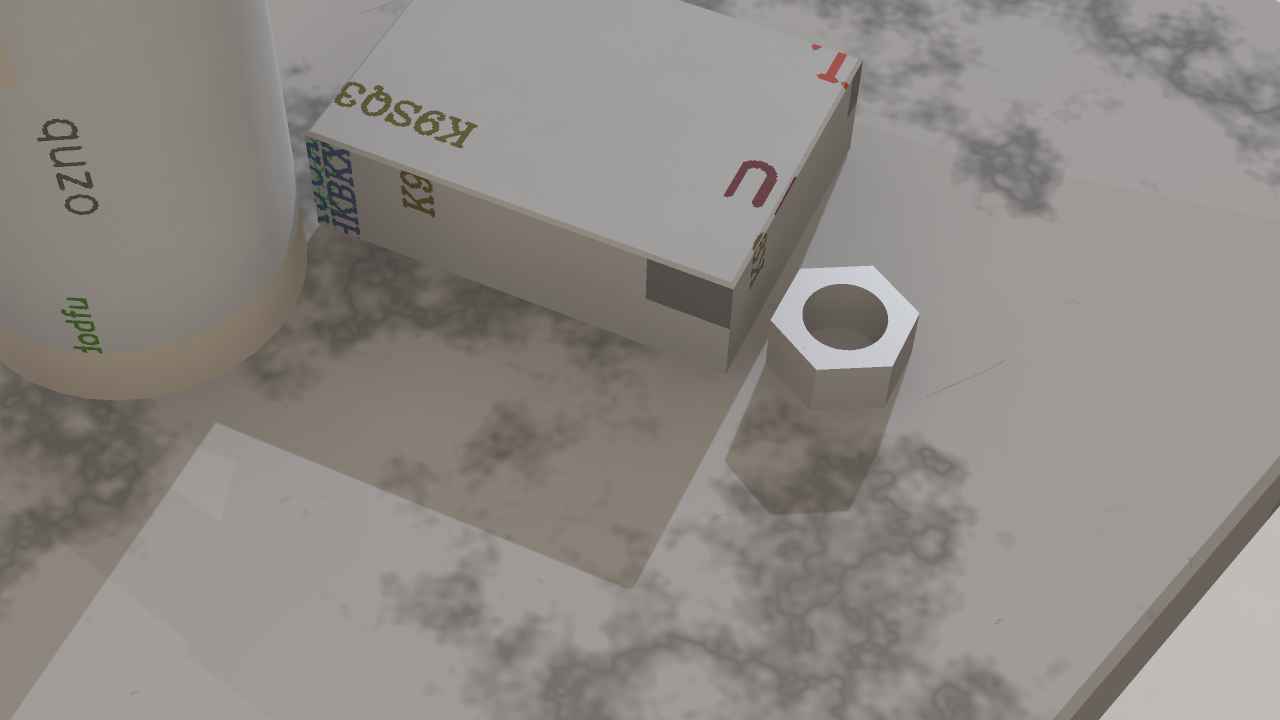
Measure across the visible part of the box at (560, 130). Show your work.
Physical size ≈ 9.8 cm
Edges: (365, 58), (808, 222)
Size in the image = √((808 - 365)² + (222 - 58)²) = 472 px
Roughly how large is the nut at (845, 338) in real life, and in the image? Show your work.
Physical size ≈ 2.8 cm
Edges: (768, 338), (914, 338)
Size in the image = 914 - 768 = 146 px
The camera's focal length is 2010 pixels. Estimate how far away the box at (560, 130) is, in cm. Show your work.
Distance = focal length × physical size / size in the image = 2010 × 9.8 / 472 = 41.7 cm
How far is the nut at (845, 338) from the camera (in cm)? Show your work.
Distance = focal length × physical size / size in the image = 2010 × 2.8 / 146 = 38.5 cm
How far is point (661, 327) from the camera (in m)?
0.399
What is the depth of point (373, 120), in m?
0.405
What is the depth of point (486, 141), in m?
0.402
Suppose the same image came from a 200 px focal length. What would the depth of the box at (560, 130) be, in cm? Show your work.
Distance = focal length × physical size / size in the image = 200 × 9.8 / 472 = 4.2 cm
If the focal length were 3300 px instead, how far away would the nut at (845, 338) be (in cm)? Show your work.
Distance = focal length × physical size / size in the image = 3300 × 2.8 / 146 = 63.3 cm
